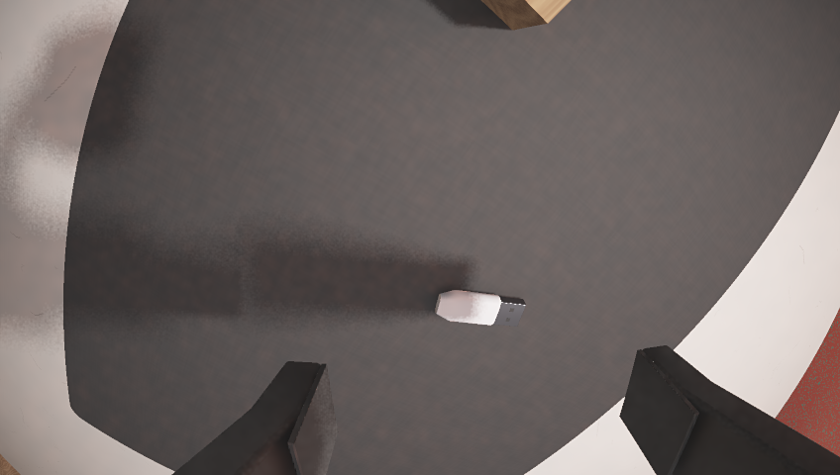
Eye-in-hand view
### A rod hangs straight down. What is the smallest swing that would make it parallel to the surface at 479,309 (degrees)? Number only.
89

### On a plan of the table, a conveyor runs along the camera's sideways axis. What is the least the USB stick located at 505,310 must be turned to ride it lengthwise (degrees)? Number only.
12

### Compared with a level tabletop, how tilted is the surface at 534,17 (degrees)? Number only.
89

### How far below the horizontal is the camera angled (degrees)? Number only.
64

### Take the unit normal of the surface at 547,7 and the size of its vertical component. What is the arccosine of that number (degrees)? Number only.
0

